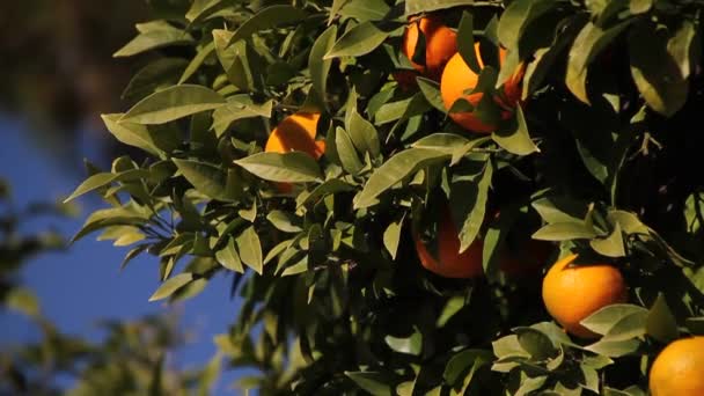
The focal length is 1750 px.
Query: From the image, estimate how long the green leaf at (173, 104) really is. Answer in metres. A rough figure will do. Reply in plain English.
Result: I make the green leaf at (173, 104) about 0.1 m.
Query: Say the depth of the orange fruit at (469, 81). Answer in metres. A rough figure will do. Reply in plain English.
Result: I'd estimate 1.5 m.
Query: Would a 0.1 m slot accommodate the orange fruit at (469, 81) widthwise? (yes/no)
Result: Yes
